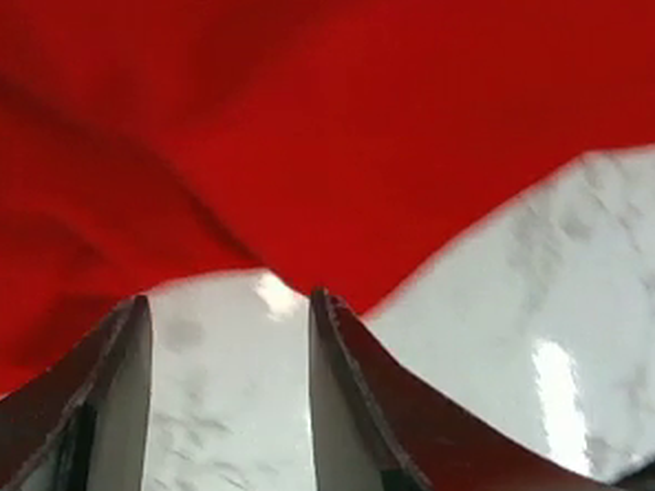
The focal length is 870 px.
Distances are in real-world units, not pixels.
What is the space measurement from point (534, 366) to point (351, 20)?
0.613 ft

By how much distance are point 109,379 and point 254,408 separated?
8.60 inches

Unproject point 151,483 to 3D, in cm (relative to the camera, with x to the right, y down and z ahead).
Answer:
(-6.4, 8.6, 31.0)

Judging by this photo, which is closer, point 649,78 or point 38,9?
point 38,9

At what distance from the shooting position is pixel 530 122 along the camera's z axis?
11.78 inches

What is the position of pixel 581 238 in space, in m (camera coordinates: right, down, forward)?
(0.099, -0.003, 0.354)

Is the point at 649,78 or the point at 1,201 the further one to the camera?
the point at 649,78

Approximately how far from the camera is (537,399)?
0.38m

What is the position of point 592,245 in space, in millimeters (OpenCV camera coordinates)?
(105, 0, 359)

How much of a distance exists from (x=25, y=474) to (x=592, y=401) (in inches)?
13.80

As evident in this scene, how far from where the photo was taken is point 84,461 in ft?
0.28

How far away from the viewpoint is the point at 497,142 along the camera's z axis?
29.4cm

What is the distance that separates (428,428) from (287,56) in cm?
16.2

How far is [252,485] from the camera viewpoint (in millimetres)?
330

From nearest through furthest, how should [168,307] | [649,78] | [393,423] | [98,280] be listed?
[393,423] → [98,280] → [168,307] → [649,78]

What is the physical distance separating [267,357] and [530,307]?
4.42 inches

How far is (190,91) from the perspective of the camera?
0.767 ft

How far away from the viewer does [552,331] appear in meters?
0.37

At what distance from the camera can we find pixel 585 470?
40.7cm

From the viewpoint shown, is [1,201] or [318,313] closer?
[318,313]

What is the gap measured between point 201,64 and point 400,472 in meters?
0.17

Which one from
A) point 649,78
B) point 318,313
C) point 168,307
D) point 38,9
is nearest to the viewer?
point 318,313

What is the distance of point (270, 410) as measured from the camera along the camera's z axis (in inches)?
12.64
